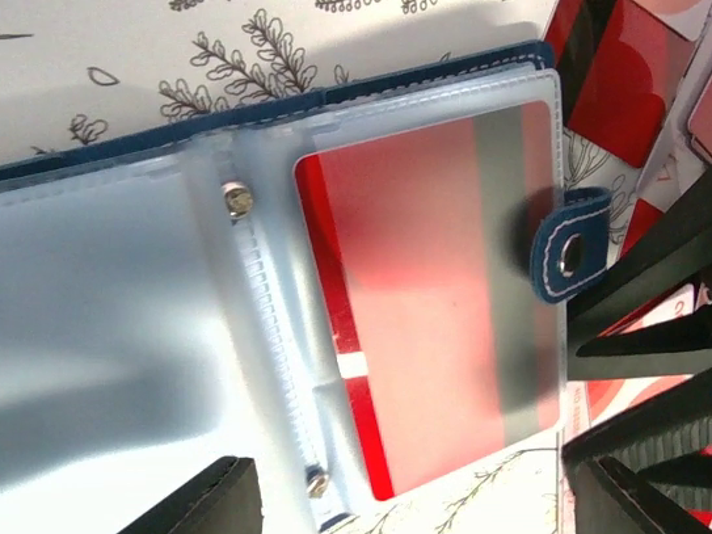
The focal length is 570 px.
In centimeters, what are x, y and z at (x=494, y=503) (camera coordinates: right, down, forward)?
(4.5, 7.6, 17.8)

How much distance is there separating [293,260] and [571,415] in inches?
4.70

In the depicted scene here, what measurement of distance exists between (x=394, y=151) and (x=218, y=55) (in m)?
0.04

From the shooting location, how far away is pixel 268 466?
0.12 metres

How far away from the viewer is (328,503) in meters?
0.14

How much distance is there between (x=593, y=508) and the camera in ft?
0.27

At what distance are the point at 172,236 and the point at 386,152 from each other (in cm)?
4.1

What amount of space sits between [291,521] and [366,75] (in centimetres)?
9.9

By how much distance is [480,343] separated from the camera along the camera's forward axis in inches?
5.22

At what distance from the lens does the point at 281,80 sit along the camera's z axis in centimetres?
10.7

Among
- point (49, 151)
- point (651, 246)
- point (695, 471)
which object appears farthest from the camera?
point (651, 246)

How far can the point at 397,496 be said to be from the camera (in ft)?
0.46

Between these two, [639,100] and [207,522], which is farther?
[639,100]

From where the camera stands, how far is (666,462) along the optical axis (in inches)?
4.78

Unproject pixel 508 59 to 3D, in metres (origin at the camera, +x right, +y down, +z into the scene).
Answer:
(0.035, -0.047, 0.127)

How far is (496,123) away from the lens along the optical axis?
0.11 meters

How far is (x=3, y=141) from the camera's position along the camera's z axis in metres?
0.09

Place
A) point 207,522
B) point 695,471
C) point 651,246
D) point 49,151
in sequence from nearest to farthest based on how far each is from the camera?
point 207,522 < point 49,151 < point 695,471 < point 651,246

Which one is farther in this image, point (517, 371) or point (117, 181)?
point (517, 371)

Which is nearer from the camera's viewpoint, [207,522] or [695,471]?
[207,522]

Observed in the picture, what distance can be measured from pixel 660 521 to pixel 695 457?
7.5 cm

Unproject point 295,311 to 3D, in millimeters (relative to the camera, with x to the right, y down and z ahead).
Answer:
(-12, 9, 113)
